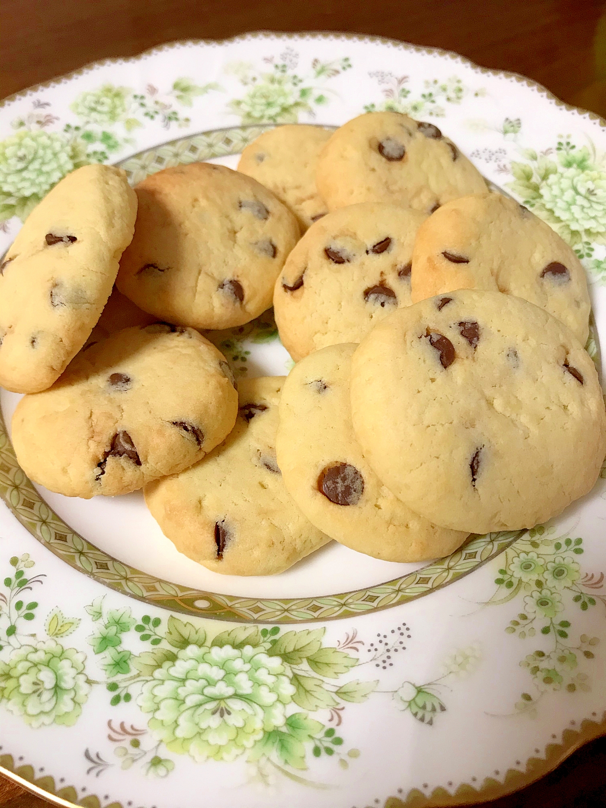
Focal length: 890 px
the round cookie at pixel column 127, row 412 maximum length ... 2.5 in
